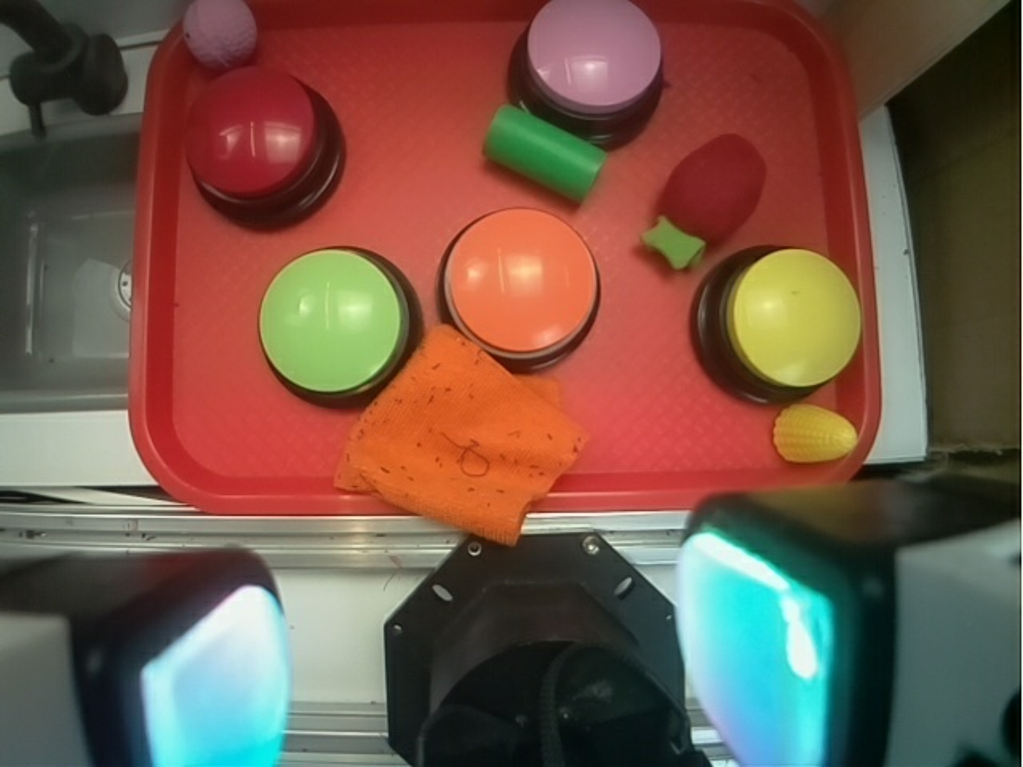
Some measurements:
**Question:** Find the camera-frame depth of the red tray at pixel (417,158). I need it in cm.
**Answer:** About 29.8 centimetres.

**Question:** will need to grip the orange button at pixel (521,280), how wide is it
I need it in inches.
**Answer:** Just about 3.2 inches.

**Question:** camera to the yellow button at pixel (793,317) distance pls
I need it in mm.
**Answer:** About 263 millimetres from the camera.

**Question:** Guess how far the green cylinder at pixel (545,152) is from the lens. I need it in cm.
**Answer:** 27.3 centimetres.

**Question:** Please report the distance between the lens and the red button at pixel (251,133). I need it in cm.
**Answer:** Estimated at 26.9 centimetres.

